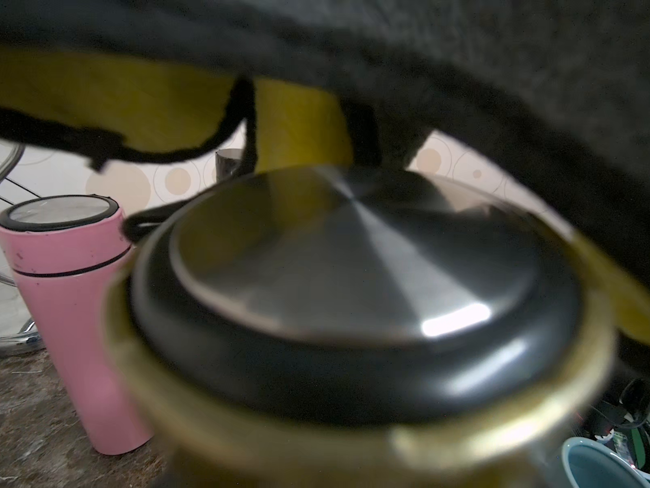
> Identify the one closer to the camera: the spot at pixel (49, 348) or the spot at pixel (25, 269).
the spot at pixel (25, 269)
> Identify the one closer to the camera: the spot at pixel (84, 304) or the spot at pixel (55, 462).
the spot at pixel (84, 304)
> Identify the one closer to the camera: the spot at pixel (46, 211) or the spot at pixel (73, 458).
the spot at pixel (46, 211)
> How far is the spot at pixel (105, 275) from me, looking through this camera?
roughly 20.3 cm
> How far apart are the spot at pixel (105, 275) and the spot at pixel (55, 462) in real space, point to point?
roughly 19.9 cm
